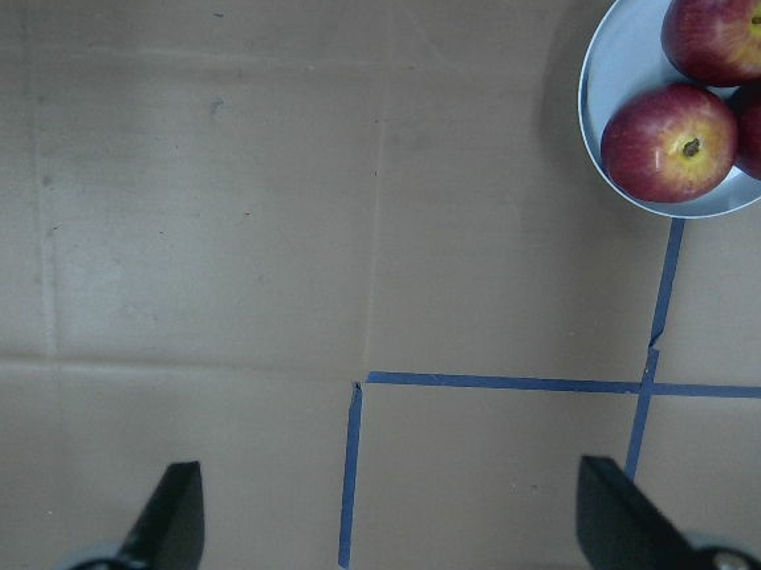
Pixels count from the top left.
Estimate the sideways and vertical offset of the plate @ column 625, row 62 from the gripper's line of sight. Report lengths in cm.
18.5cm right, then 16.3cm up
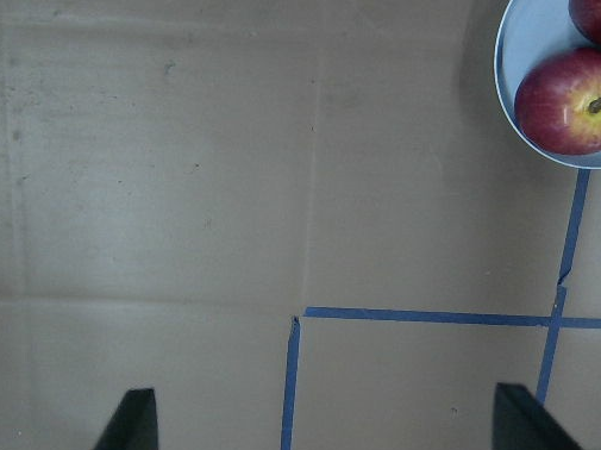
Estimate the sideways and vertical offset of the dark apple @ column 576, row 101 from the gripper's line of sight. Report lengths in cm.
19.2cm right, then 10.4cm up
